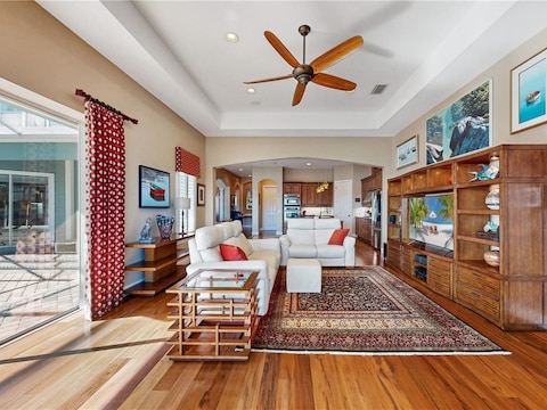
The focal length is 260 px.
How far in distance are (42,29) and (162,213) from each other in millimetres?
2632

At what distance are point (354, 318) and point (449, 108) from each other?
3.41 metres

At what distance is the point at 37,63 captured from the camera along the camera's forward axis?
2387 millimetres

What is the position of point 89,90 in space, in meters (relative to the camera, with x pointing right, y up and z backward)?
(-1.96, 1.23, -2.93)

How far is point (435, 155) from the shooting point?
4.12 m

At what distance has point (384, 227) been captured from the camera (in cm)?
590

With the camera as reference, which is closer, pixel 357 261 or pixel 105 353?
pixel 105 353

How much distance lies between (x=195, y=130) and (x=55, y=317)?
13.2 ft

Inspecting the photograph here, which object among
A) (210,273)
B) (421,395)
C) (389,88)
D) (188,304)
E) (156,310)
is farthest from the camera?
(389,88)

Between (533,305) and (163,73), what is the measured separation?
4806mm

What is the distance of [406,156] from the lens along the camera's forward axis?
204 inches

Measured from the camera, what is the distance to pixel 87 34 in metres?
2.72

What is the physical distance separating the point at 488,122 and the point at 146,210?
4782mm

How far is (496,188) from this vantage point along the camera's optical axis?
2.59 m

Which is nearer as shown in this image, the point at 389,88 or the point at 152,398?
the point at 152,398

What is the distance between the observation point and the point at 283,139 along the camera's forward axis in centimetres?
603

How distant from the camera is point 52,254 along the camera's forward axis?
2943mm

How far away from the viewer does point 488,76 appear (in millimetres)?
3001

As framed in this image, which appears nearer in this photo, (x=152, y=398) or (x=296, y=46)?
(x=152, y=398)

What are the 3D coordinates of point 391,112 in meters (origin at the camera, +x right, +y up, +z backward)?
(2.23, 1.73, -4.68)

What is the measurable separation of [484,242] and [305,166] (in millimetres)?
7501

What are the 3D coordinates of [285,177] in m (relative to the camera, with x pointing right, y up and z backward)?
(0.55, 1.14, -10.52)

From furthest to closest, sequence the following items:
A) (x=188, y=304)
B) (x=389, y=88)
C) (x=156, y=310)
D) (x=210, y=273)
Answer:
(x=389, y=88)
(x=156, y=310)
(x=210, y=273)
(x=188, y=304)
